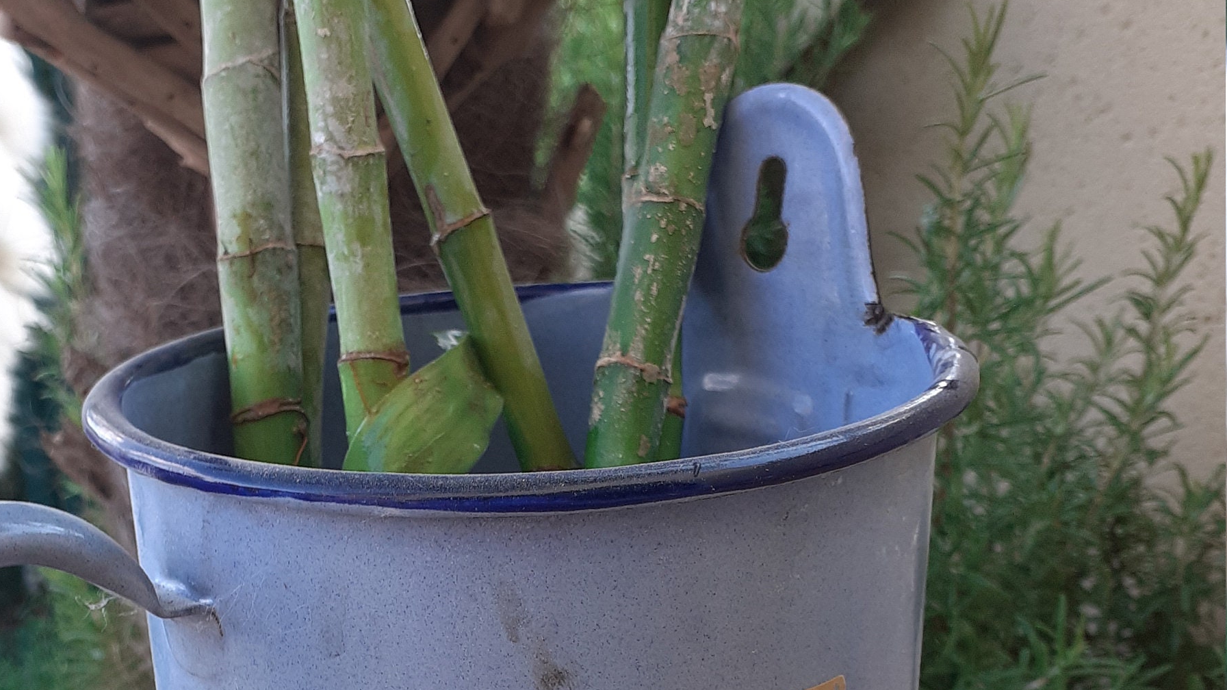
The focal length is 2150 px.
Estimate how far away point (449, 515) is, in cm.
37.9
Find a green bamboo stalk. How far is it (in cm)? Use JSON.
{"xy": [456, 209], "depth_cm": 42.7}
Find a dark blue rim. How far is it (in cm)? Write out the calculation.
Location: (520, 482)
Endpoints: (101, 451), (976, 389)
Apparent span = √((976 − 101)² + (451 − 389)²) = 877 px
Actual span ≈ 15.7 cm
Distance from the camera = focal length × actual span / apparent span = 2150 × 15.7 / 877 = 38.5 cm
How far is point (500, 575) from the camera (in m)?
0.384
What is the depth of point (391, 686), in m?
0.395
